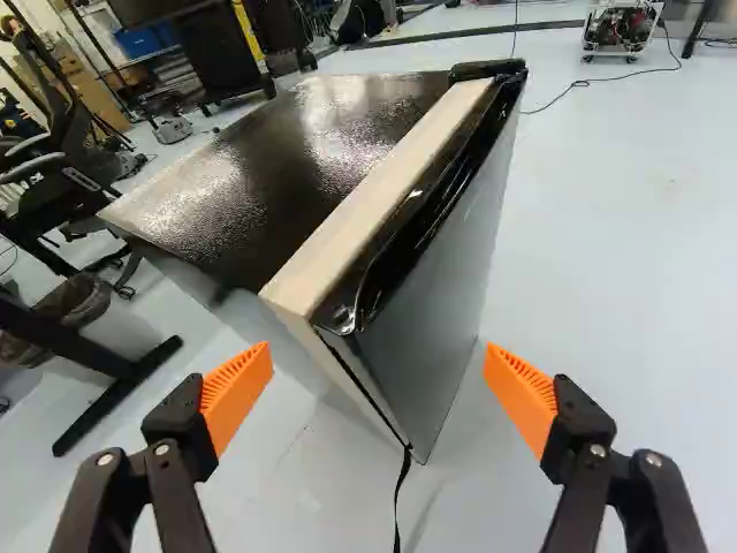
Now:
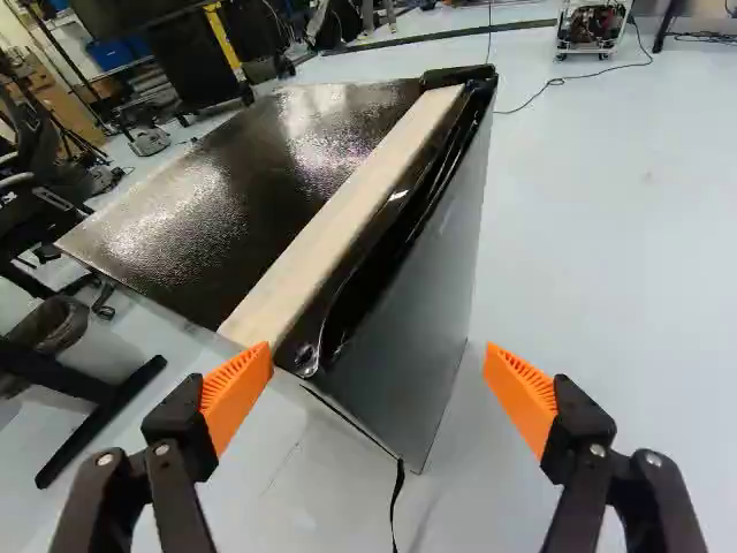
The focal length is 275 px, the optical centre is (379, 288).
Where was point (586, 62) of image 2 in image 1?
[613, 65]
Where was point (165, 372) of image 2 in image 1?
[181, 352]
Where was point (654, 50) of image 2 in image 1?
[684, 55]
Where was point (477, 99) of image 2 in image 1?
[506, 92]
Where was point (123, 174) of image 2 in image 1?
[146, 161]
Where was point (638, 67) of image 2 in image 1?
[666, 72]
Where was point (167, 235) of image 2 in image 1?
[206, 210]
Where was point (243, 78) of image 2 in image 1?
[266, 70]
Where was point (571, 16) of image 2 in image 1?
[599, 18]
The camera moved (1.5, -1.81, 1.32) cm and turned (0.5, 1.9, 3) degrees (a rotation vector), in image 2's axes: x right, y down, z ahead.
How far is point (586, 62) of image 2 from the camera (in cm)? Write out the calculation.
In image 1: (613, 65)
Lens distortion: too large to triangulate
Estimated depth ≈ 226.6 cm
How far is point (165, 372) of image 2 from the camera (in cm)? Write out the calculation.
In image 1: (181, 352)
Lens distortion: small
With the camera's turn undone = (181, 352) rotated by (-0.5, -1.9, -3) degrees = (170, 367)
Disparity in x = 170 - 165 = 5 px, too small to triangulate
Estimated depth ≈ 113.0 cm
